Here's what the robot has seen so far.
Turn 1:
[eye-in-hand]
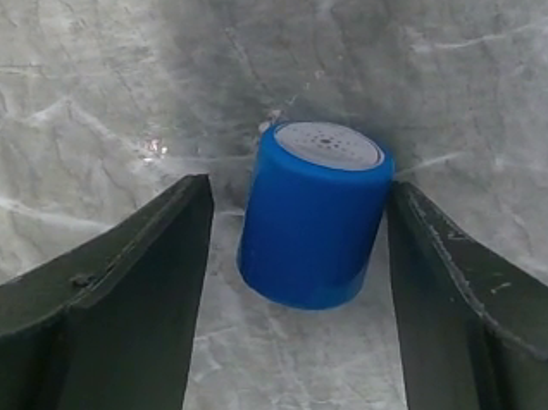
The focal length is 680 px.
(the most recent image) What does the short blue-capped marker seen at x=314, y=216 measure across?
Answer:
2.7cm
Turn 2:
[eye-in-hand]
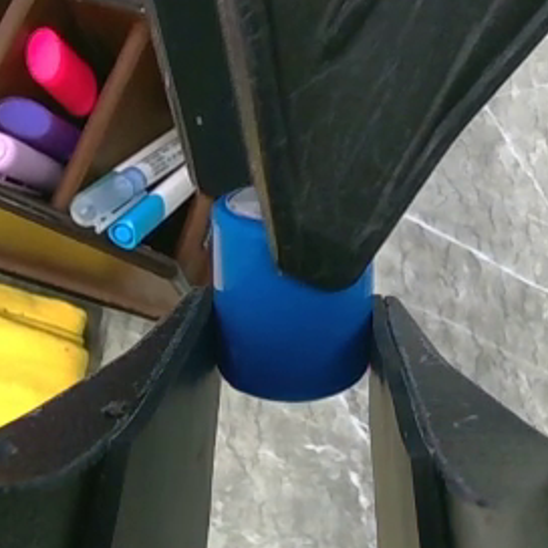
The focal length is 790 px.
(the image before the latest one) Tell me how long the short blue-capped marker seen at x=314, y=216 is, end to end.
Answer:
3.8cm
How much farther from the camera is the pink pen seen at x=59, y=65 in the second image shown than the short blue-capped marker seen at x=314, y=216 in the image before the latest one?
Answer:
19.7cm
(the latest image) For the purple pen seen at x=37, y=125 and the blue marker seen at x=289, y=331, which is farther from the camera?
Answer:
the purple pen
